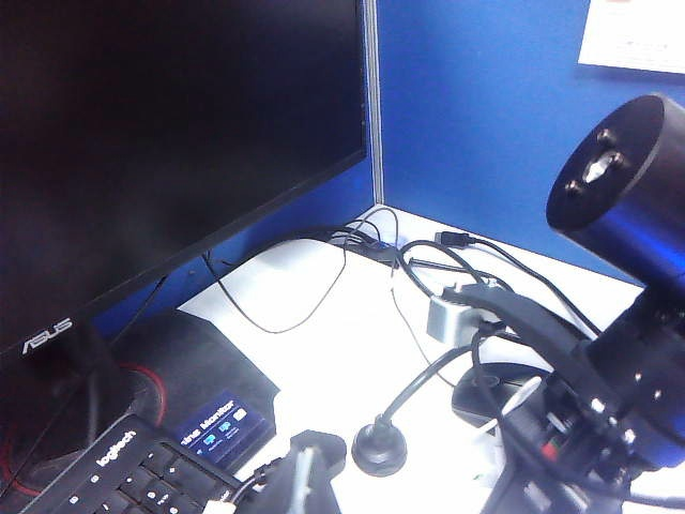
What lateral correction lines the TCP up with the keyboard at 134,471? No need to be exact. left: 14cm
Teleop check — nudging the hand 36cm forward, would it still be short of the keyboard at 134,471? no
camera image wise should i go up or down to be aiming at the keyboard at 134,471 down
